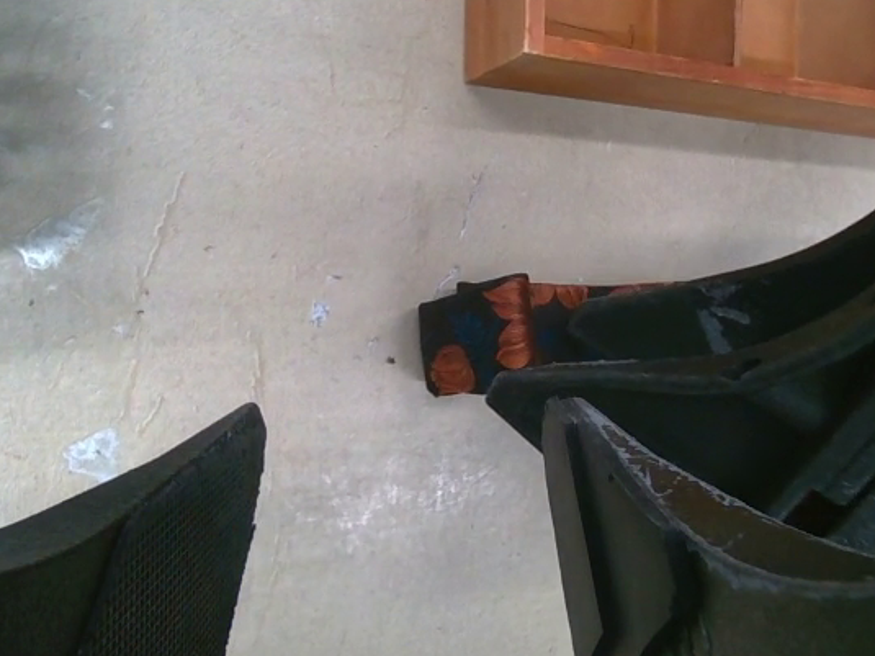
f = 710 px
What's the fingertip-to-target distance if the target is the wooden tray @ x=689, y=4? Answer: roughly 8.6 inches
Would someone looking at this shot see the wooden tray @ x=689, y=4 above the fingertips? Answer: yes
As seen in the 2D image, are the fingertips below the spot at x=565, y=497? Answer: no
